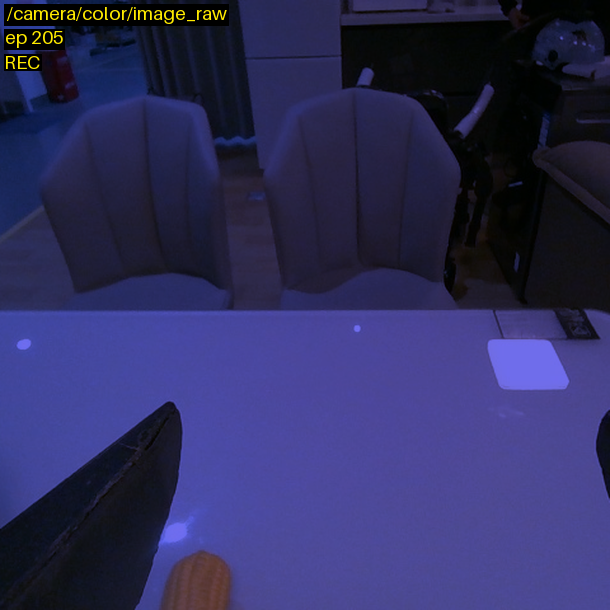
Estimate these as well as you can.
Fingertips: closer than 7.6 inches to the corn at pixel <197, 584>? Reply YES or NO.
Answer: NO.
